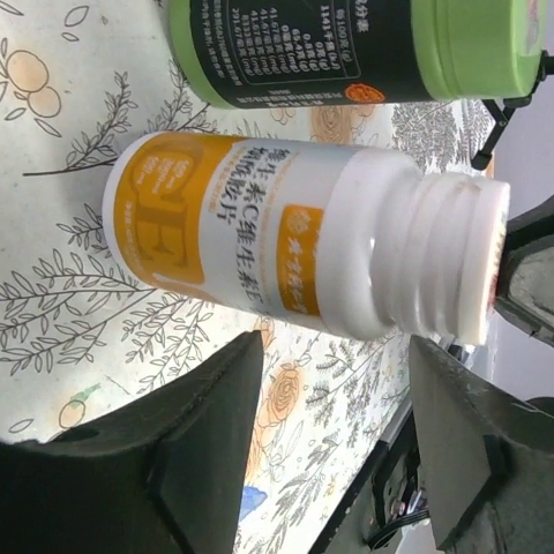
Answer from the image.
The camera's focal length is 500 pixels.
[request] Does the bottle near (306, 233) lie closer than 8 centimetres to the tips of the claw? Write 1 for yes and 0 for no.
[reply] 1
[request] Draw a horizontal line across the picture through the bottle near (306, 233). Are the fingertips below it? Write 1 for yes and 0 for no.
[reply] 1
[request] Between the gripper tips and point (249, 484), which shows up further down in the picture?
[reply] point (249, 484)
